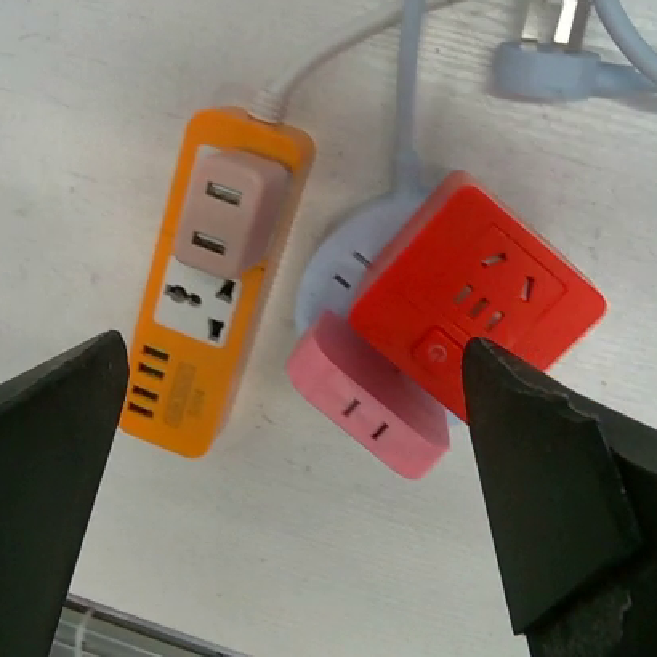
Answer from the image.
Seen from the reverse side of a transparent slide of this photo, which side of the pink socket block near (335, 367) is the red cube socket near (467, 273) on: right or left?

Left

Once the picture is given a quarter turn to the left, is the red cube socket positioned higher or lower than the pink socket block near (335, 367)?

Higher

